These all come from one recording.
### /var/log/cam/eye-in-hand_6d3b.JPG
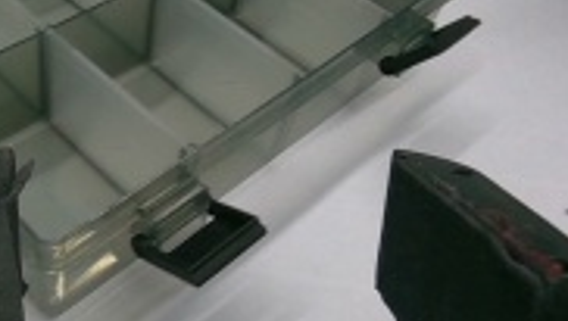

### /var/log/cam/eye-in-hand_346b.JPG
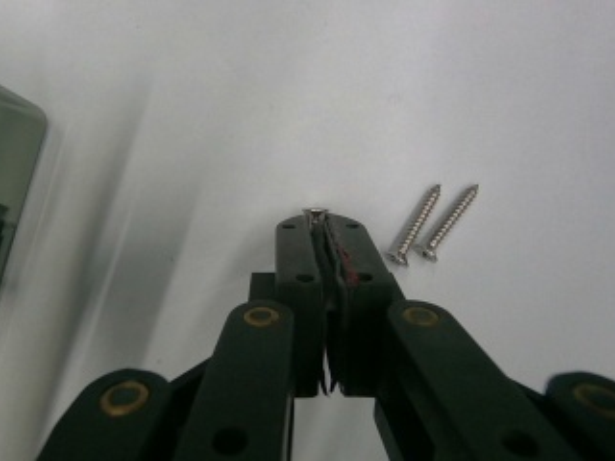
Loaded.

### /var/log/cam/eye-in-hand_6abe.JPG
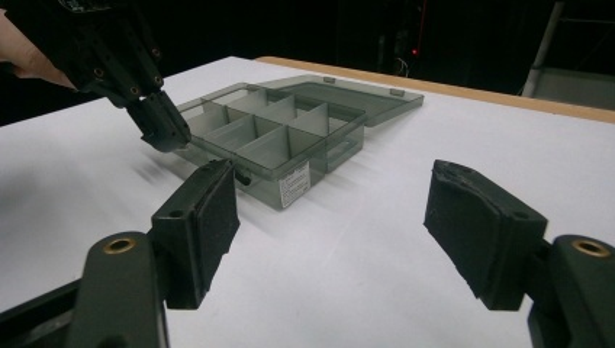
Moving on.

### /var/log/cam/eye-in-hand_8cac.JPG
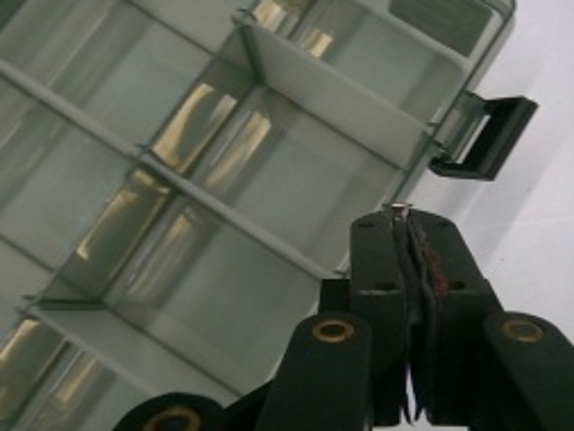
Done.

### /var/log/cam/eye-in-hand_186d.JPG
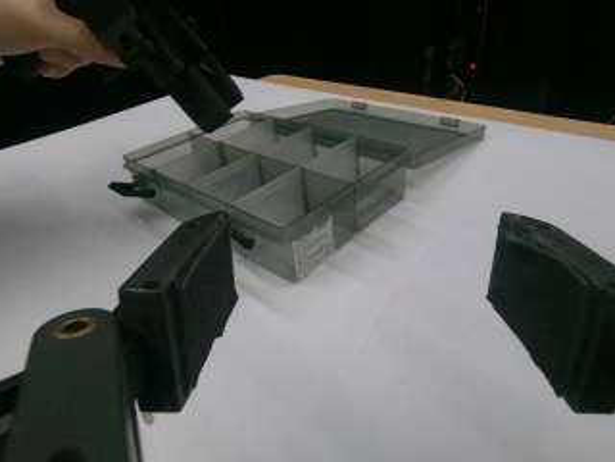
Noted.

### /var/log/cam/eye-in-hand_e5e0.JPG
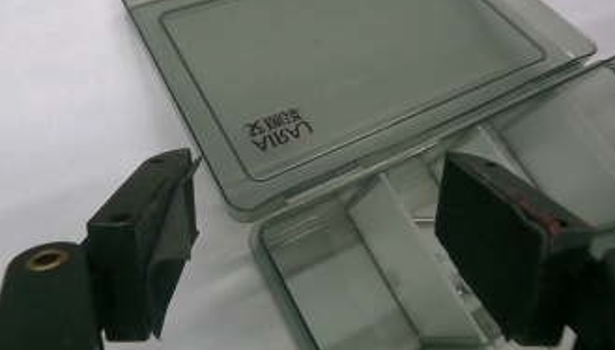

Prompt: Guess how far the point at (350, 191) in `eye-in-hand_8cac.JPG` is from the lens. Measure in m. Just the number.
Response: 0.173

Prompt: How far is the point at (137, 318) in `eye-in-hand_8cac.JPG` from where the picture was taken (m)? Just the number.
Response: 0.171

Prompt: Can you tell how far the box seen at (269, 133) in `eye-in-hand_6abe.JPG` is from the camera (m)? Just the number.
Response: 0.283

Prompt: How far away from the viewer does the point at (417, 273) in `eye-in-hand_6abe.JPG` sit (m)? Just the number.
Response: 0.199

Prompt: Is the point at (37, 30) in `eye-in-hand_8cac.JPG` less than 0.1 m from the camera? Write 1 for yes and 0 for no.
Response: 0

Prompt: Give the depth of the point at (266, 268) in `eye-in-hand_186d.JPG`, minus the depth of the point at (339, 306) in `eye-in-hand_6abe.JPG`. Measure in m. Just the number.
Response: 0.085

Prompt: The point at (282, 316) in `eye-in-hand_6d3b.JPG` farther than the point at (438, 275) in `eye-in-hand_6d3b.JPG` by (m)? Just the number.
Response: 0.112

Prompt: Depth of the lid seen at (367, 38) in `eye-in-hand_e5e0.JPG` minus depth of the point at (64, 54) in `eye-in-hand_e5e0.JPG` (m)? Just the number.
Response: 0.043

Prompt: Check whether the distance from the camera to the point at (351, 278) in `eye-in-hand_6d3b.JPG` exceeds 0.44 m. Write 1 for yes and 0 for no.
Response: 0

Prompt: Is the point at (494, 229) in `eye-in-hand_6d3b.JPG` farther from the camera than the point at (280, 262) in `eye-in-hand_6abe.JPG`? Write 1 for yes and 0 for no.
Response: 0

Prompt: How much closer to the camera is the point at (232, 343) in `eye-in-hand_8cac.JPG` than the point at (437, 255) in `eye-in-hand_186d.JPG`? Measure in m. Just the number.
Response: 0.096

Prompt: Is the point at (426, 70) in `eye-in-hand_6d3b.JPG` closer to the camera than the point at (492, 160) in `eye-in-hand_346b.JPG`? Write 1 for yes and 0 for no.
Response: 0

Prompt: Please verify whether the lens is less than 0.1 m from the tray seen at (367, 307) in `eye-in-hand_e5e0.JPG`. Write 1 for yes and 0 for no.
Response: 0

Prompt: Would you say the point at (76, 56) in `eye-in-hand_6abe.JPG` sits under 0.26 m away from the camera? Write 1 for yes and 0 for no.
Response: 1

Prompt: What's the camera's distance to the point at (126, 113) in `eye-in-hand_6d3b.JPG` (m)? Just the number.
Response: 0.189

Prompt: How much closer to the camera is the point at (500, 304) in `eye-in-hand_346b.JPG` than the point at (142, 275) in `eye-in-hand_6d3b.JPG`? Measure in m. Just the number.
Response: 0.083

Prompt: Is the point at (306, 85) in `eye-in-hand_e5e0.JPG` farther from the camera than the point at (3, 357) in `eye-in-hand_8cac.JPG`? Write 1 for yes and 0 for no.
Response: 1

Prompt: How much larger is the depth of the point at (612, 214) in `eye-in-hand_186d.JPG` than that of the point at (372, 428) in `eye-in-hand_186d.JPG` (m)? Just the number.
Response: 0.103

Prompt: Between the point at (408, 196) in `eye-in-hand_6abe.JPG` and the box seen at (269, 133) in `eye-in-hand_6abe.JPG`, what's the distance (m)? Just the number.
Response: 0.132

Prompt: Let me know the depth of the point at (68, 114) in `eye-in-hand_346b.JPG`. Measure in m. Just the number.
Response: 0.106

